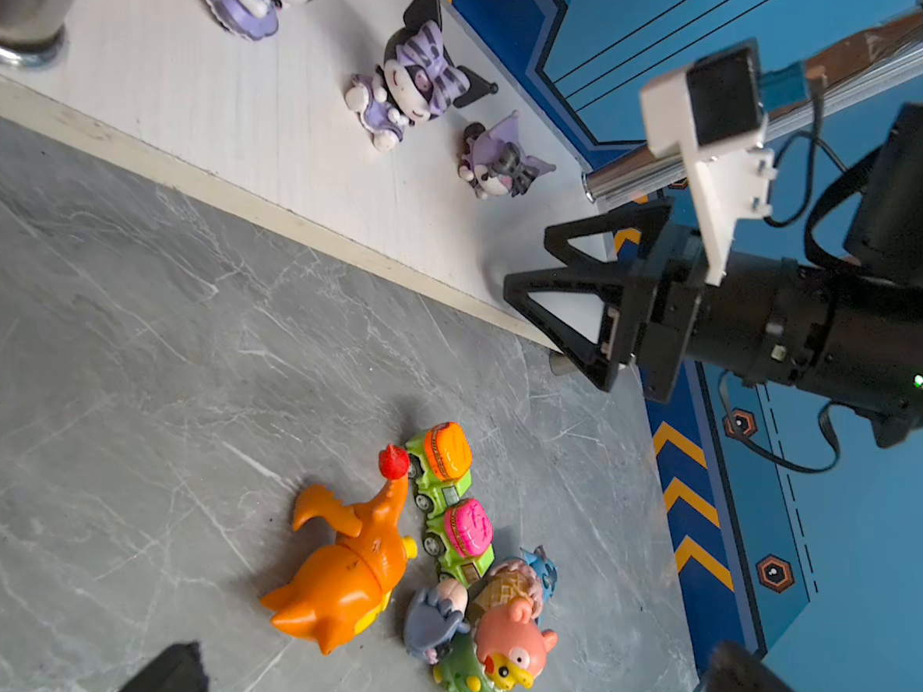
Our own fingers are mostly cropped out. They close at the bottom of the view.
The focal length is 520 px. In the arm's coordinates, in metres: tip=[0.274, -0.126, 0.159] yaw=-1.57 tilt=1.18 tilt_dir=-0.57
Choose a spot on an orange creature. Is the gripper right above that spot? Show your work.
Orange creature: pixel (332, 601)
Where the gripper would land: (94, 656)
Error right in the picture ≈ 0.072 m
Error up in the picture ≈ 0.017 m
Picture right, in the arm's axes = (cos(yaw), sin(yaw)) = (cos(-1.57), sin(-1.57)) = (0.001, -1.000)
Picture up, in the arm's axes = (-sin(yaw), cos(yaw)) = (1.000, 0.001)
Move = error right · picture right + error up · picture up = 0.072 · (0.001, -1.000) + 0.017 · (1.000, 0.001) = (0.017, -0.072) m
Goal = tip + move = (0.274, -0.126) + (0.017, -0.072) = (0.291, -0.198) m
Length of the move = √(0.017² + (-0.072)²) = 0.074 m
Lined up (within 0.02 m)? 0.074 ≥ 0.02, so no
